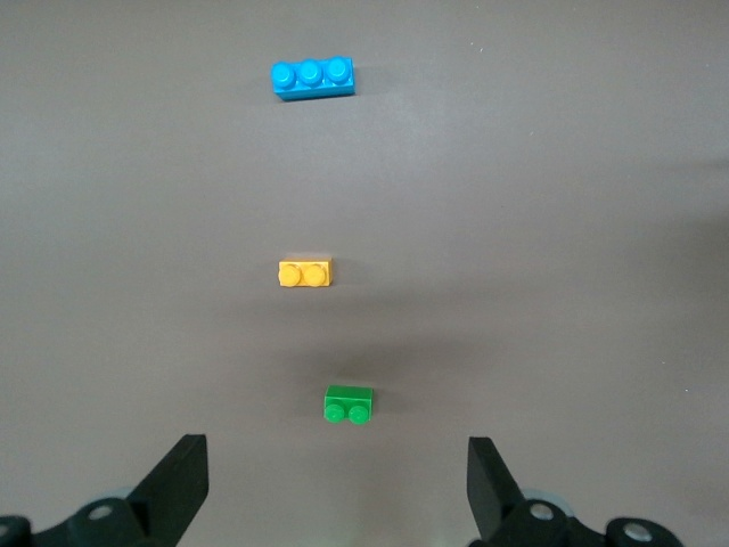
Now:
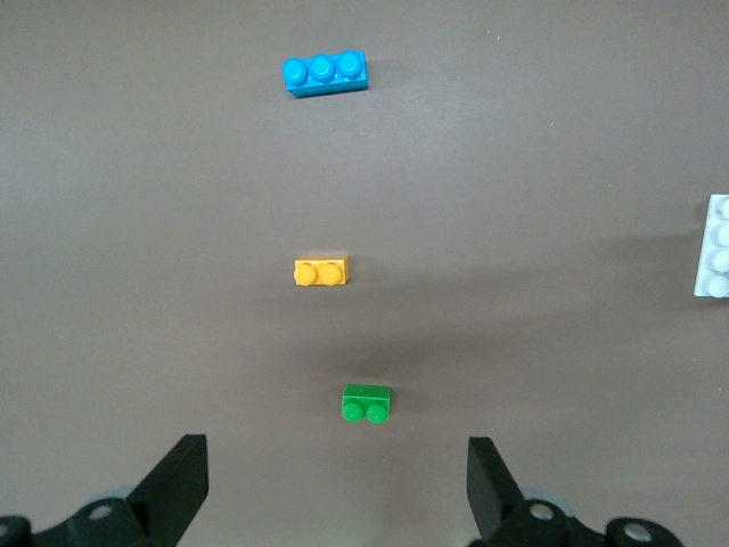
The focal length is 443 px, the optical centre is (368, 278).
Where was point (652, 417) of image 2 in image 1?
[623, 418]
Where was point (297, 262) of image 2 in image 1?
[282, 263]
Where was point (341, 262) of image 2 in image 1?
[325, 264]
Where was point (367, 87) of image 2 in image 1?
[353, 92]
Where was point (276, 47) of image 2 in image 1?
[264, 51]
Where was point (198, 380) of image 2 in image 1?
[179, 381]
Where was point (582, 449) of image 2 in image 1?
[557, 449]
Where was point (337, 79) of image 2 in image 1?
[325, 84]
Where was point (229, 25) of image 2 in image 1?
[218, 28]
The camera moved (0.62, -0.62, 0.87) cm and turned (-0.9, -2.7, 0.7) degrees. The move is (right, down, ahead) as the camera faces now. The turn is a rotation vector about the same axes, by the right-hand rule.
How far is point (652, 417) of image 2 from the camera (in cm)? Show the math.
Match in image 1: (623, 418)
Lens distortion: small
Without the rotation = (623, 418) rotated by (0.9, 2.7, -0.7) degrees = (652, 411)
Shift in y = 411 - 417 = -6 px, too small to triangulate
Depth ≈ 59.4 cm
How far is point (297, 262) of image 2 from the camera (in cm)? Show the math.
Match in image 1: (282, 263)
Lens distortion: small
Without the rotation = (282, 263) rotated by (0.9, 2.7, -0.7) degrees = (303, 257)
Shift in x = 303 - 297 = 6 px, too small to triangulate
Depth ≈ 55.7 cm
